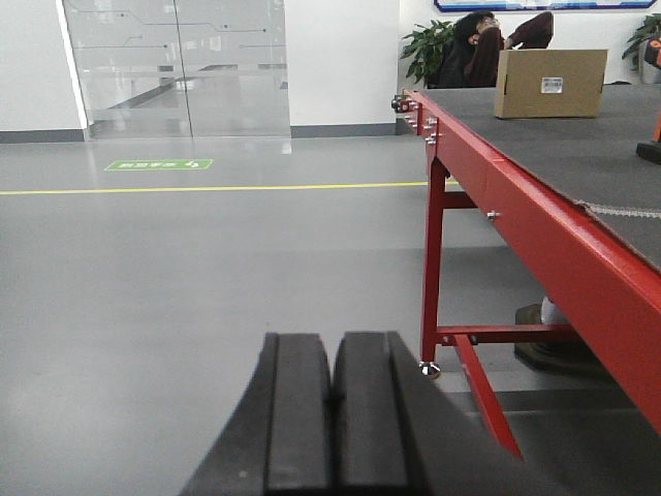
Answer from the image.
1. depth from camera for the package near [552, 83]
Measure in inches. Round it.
around 47 in
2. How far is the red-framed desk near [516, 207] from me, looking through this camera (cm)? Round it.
around 77 cm
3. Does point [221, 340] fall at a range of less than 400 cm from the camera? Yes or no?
yes
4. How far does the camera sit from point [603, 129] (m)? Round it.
around 1.08 m
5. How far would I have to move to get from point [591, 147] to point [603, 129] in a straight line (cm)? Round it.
around 18 cm
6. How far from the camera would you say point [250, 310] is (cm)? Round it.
around 186 cm
